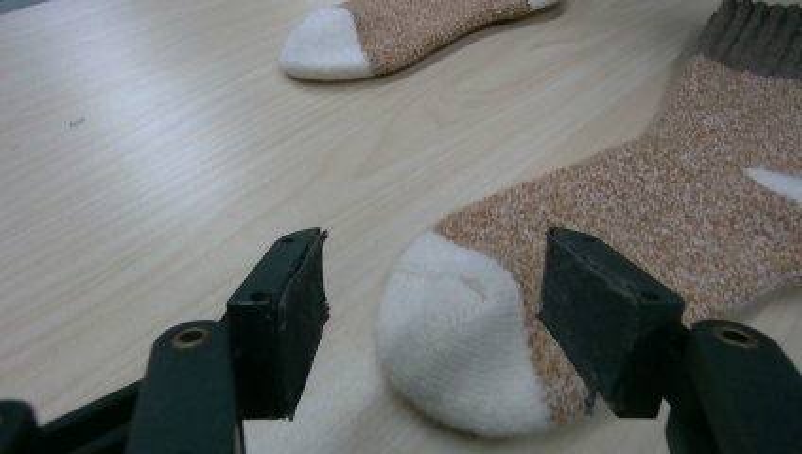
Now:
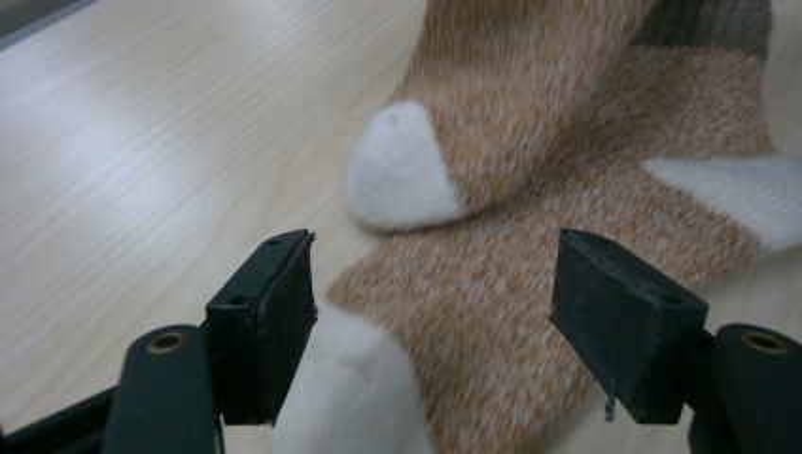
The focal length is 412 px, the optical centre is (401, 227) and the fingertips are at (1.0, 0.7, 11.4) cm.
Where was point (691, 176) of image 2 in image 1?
[793, 188]
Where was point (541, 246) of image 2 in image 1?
[642, 223]
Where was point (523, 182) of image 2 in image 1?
[627, 167]
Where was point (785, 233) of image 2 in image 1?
out of view
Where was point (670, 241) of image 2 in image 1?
[768, 239]
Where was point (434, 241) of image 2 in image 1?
[539, 201]
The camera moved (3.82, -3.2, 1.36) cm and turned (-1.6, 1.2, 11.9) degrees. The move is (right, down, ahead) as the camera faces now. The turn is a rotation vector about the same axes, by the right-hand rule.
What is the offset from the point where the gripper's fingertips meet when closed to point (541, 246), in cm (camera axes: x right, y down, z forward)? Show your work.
Same point in image 1: (642, 223)
Lens distortion: small
Without the rotation = (642, 223) rotated by (1.6, -1.2, -11.9) degrees = (624, 163)
Shift in x = 624 - 541 = 83 px
Pixels from centre = 624 - 401 = 223 px
Depth = (focal length · move right - pixels from centre · move ahead) / shift = (412 · 3.82 - 223 · 1.36) / 83 = (1573.84 - 303.28) / 83 = 1270.56 / 83 = 15.3 cm
Right of the camera = (x - centre x) · depth / focal length = (541 - 401) · 15.3 / 412 = 5.2 cm
Down from the camera = (y - centre y) · depth / focal length = (246 - 227) · 15.3 / 412 = 0.7 cm
From the fingertips = (right, down, depth) - fingertips = (5.2, 0.7, 15.3) - (1.0, 0.7, 11.4) = (4.2, 0.0, 3.9) cm
Between the fingers? no
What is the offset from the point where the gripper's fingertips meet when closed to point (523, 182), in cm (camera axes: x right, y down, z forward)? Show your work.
Same point in image 1: (627, 167)
Lens distortion: small
Without the rotation = (627, 167) rotated by (1.6, -1.2, -11.9) degrees = (599, 112)
Shift in x = 599 - 523 = 76 px
Pixels from centre = 599 - 401 = 198 px
Depth = (focal length · move right - pixels from centre · move ahead) / shift = (412 · 3.82 - 198 · 1.36) / 76 = (1573.84 - 269.28) / 76 = 1304.56 / 76 = 17.2 cm
Right of the camera = (x - centre x) · depth / focal length = (523 - 401) · 17.2 / 412 = 5.1 cm
Down from the camera = (y - centre y) · depth / focal length = (182 - 227) · 17.2 / 412 = -1.9 cm
From the fingertips = (right, down, depth) - fingertips = (5.1, -1.9, 17.2) - (1.0, 0.7, 11.4) = (4.1, -2.6, 5.8) cm
Between the fingers? no
